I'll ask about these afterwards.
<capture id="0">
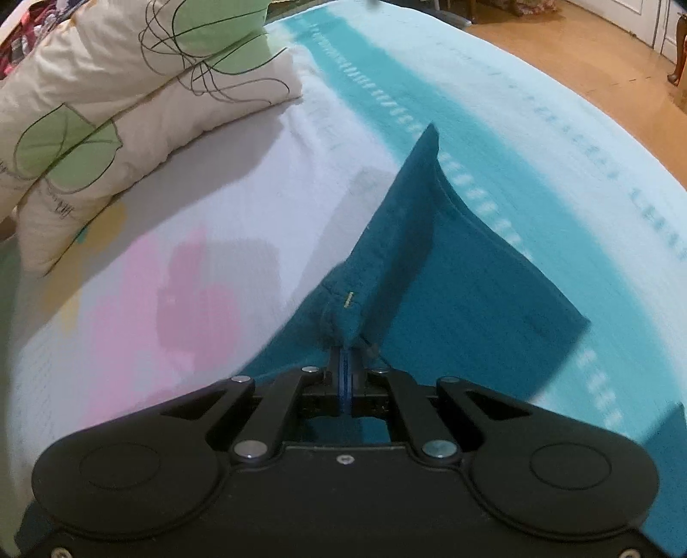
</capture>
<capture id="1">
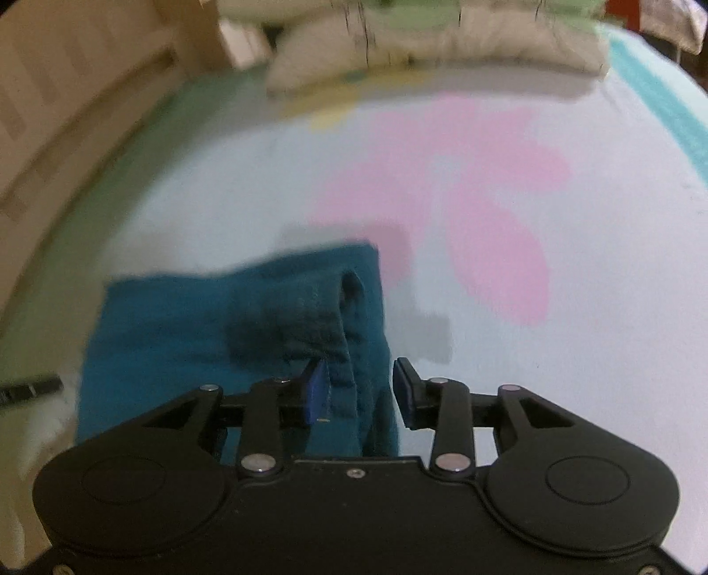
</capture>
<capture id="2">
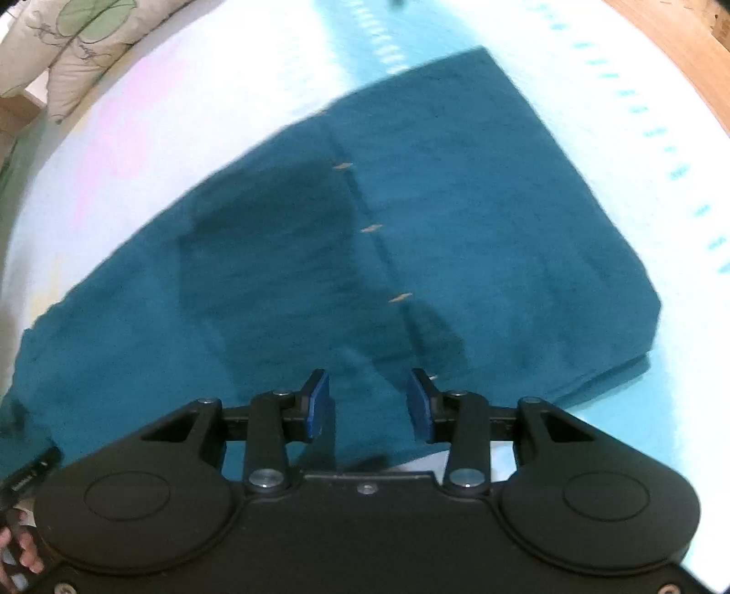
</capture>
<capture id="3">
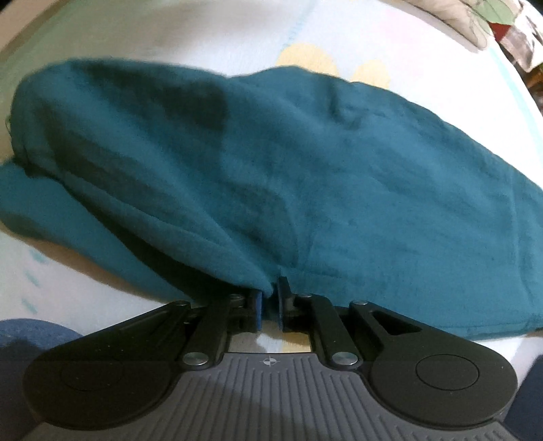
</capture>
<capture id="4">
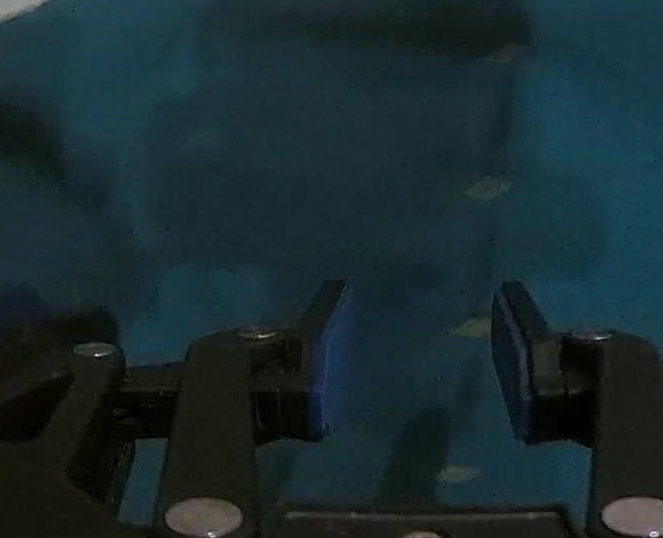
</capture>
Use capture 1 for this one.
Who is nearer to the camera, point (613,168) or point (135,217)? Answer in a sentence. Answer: Point (613,168) is in front.
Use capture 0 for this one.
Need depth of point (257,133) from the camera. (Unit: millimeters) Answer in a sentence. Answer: It's roughly 359 mm from the lens.
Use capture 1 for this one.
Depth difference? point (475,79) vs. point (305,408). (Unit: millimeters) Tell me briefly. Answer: Approximately 260 mm.
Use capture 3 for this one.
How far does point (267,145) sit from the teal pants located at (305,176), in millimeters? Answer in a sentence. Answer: That's roughly 32 mm.
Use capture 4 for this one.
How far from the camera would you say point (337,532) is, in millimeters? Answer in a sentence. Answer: I'd estimate 62 mm.
